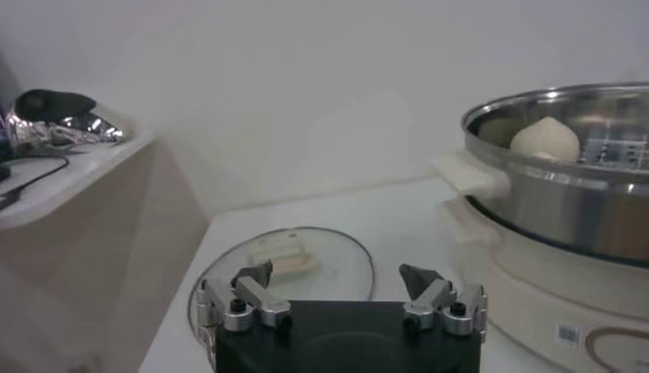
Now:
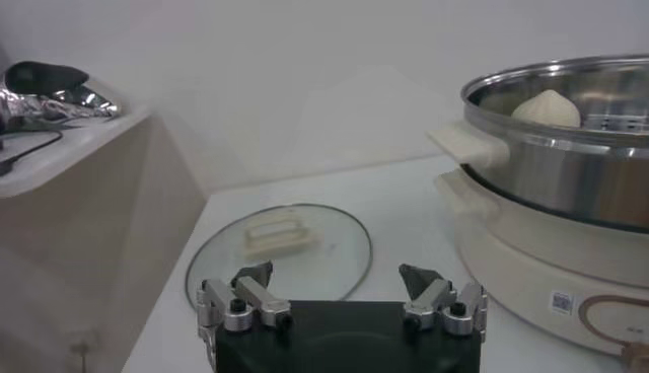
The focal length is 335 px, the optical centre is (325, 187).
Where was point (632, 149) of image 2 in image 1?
[631, 185]
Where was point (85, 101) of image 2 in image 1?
[91, 127]
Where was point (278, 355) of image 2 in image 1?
on the gripper
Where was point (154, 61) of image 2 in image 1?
[160, 87]
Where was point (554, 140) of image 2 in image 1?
[553, 174]
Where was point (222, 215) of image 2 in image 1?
[225, 238]
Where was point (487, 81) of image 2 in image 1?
[486, 109]
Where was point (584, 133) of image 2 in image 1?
[582, 168]
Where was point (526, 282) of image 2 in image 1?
[531, 312]
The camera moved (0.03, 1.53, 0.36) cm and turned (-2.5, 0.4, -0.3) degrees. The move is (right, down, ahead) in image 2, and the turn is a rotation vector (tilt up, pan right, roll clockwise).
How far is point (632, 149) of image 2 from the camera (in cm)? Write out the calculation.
Same point in image 1: (631, 185)
Lens distortion: small
With the camera's turn undone = (631, 185) rotated by (2.5, -0.4, 0.3) degrees = (627, 172)
Parallax in y = 172 − 149 = 23 px
Pixels from centre = 172 − 187 = -15 px
Depth = (focal length × move down − pixels from centre × move ahead) / parallax = (335 × 1.53 − (-15) × 0.36) / 23 = (512.55 − (-5.4)) / 23 = 517.95 / 23 = 22.5 cm
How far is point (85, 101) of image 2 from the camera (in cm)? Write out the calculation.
Same point in image 1: (91, 127)
Lens distortion: small
With the camera's turn undone = (91, 127) rotated by (2.5, -0.4, 0.3) degrees = (86, 110)
Parallax in y = 110 − 101 = 9 px, too small to triangulate
Depth ≈ 57.9 cm
